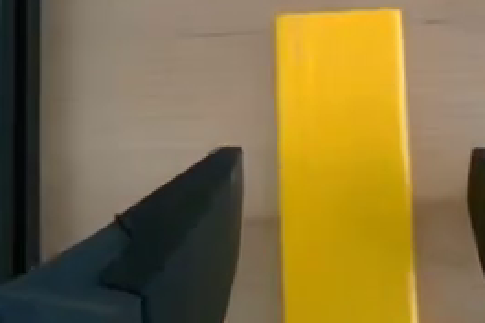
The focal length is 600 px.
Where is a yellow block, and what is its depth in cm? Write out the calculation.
Pixel: (344, 184)
Edges: (280, 210), (412, 205)
Apparent span = √((412 - 280)² + (210 - 205)²) = 132 px
True span ≈ 3.1 cm
Depth = focal length × true span / apparent span = 600 × 3.1 / 132 = 14.1 cm
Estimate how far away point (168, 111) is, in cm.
15.5
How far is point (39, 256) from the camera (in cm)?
15.0
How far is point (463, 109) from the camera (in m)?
0.153
